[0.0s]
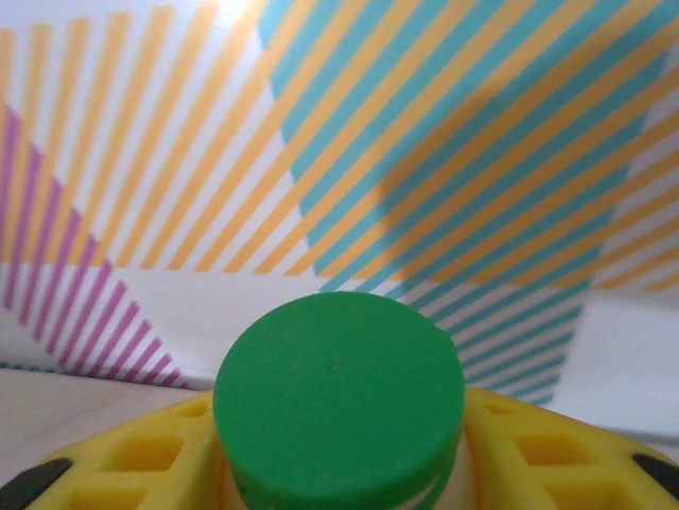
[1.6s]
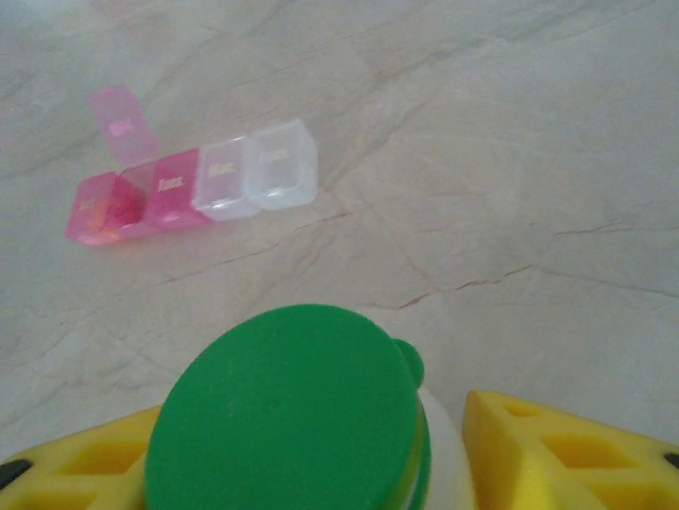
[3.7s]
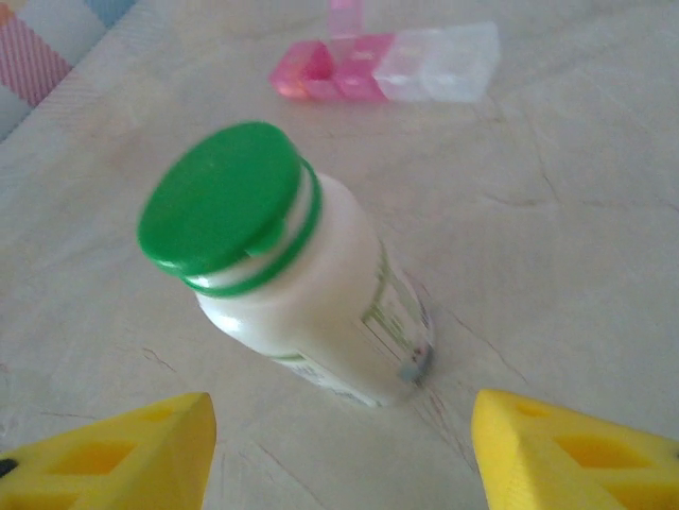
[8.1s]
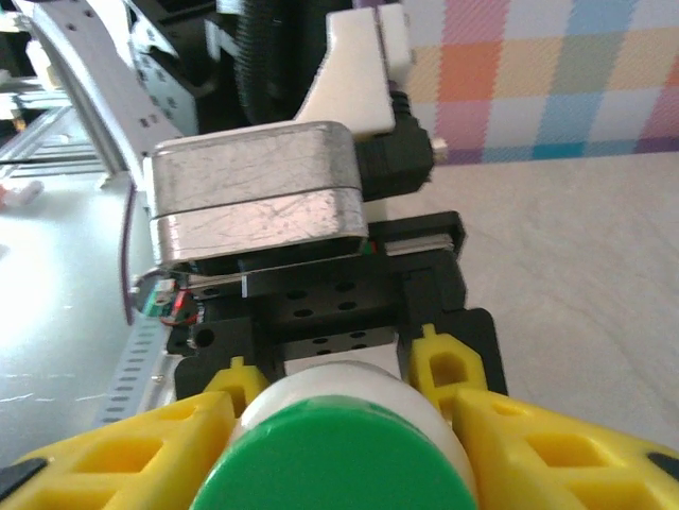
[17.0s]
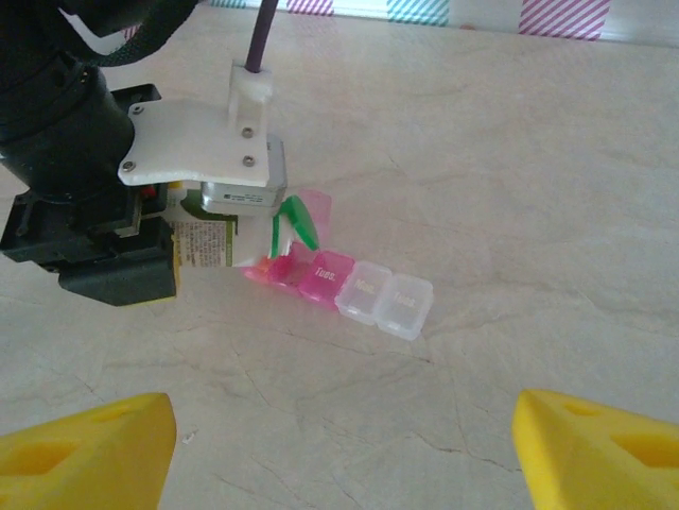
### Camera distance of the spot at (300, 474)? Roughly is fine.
around 24 cm

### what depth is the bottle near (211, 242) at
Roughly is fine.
around 25 cm

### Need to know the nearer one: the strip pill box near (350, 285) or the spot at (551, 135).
the strip pill box near (350, 285)

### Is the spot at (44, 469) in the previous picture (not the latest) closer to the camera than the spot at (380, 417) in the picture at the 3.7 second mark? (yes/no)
yes

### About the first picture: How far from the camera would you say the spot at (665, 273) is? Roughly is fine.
around 12 cm

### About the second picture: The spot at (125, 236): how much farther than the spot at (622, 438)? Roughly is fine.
around 16 cm

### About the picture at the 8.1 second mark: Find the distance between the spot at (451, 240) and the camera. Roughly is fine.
around 14 cm

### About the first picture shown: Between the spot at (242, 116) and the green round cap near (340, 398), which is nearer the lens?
the green round cap near (340, 398)

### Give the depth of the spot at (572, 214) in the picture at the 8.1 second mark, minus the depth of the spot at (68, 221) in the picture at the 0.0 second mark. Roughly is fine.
40 cm

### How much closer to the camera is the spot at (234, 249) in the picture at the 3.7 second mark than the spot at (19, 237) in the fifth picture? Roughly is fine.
11 cm

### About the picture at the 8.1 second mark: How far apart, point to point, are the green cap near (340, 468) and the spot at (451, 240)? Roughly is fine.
around 10 cm

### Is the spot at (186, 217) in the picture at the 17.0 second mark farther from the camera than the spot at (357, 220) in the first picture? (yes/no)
yes

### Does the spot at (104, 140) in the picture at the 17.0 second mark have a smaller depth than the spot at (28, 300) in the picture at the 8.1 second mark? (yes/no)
yes

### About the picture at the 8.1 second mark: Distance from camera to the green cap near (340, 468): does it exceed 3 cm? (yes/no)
yes

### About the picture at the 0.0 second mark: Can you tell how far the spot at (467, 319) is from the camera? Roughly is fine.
around 15 cm

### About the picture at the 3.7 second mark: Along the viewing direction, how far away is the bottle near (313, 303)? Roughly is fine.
around 9 cm

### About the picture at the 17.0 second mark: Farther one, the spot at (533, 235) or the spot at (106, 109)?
the spot at (533, 235)

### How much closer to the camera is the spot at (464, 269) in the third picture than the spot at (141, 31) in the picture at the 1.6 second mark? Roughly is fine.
16 cm

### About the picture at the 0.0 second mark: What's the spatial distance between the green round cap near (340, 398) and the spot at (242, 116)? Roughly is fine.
around 8 cm

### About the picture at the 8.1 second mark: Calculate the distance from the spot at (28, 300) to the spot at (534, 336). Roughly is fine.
around 60 cm

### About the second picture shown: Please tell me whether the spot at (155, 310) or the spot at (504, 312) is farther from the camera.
the spot at (155, 310)

